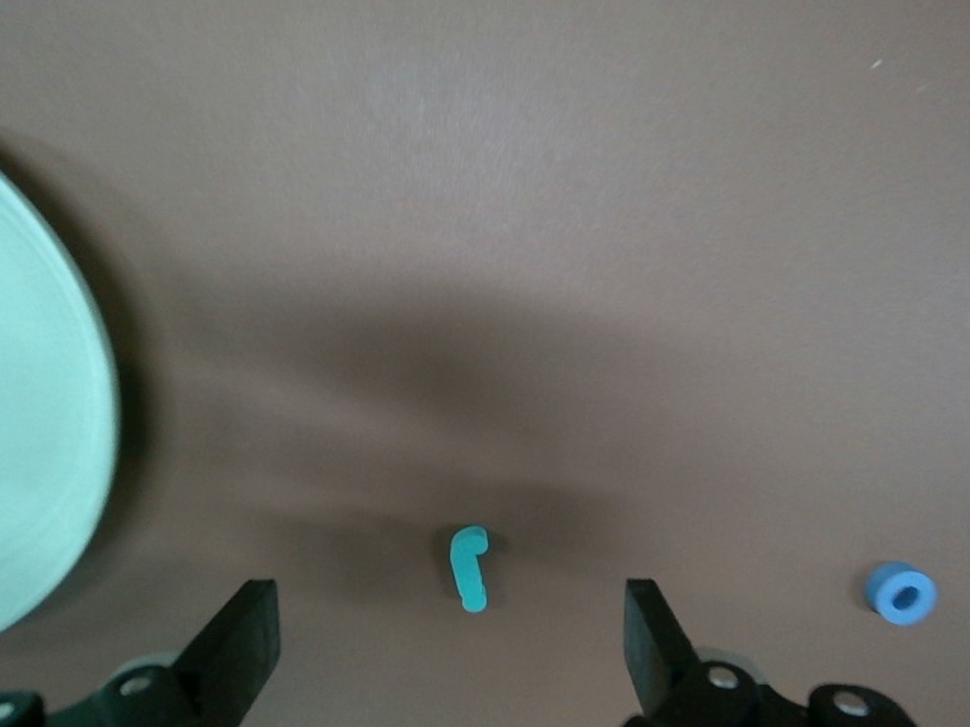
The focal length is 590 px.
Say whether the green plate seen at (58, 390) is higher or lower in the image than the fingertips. higher
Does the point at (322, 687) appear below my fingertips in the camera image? yes
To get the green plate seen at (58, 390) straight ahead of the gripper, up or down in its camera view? up
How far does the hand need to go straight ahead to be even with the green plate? 0.040 meters
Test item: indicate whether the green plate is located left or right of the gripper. left
